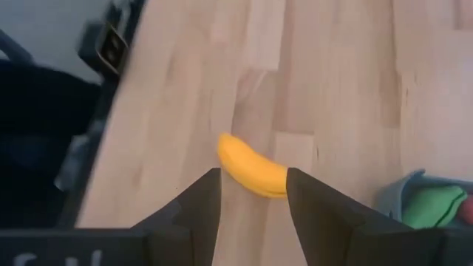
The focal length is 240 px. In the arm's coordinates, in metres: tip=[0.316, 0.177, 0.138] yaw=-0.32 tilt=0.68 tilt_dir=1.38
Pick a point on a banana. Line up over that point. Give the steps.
Banana: pixel (261, 174)
Going straight down, the gripper lands at: (258, 194)
Offset right in the picture ≈ 0.003 m
Offset up in the picture ≈ 0.018 m
Picture right, in the arm's axes = (cos(yaw), sin(yaw)) = (cos(-0.32), sin(-0.32)) = (0.949, -0.315)
Picture up, in the arm's axes = (-sin(yaw), cos(yaw)) = (0.315, 0.949)
Move = offset right × picture right + offset up × picture up = 0.003 × (0.949, -0.315) + 0.018 × (0.315, 0.949) = (0.009, 0.016) m
Goal = tip + move = (0.316, 0.177) + (0.009, 0.016) = (0.325, 0.193) m
Distance to move = √(0.009² + 0.016²) = 0.018 m
Lined up to begin with (within 0.02 m)? 0.018 < 0.02, so yes
